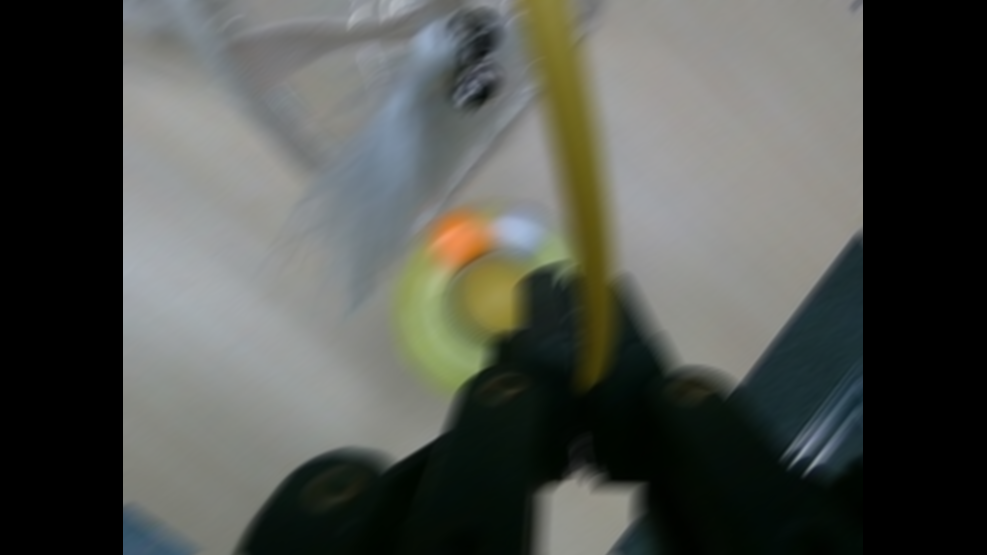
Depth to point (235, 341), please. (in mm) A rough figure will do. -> 327 mm
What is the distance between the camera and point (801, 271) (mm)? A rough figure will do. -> 369 mm
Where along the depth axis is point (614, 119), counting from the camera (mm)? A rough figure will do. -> 350 mm
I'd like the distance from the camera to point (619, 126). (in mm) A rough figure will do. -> 351 mm
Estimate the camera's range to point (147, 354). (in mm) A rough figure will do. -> 322 mm
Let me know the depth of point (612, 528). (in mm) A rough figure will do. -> 355 mm
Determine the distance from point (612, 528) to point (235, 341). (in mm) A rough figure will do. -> 287 mm
